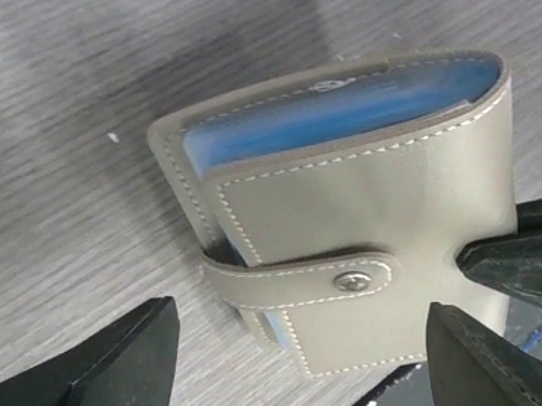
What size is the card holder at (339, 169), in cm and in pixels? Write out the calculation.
Actual size ≈ 8.4 cm
Edge pixels: (197, 238), (512, 194)
Size in pixels = √((512 - 197)² + (238 - 194)²) = 318 px
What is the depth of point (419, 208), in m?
0.153
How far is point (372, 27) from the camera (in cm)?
20.0
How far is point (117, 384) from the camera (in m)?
0.103
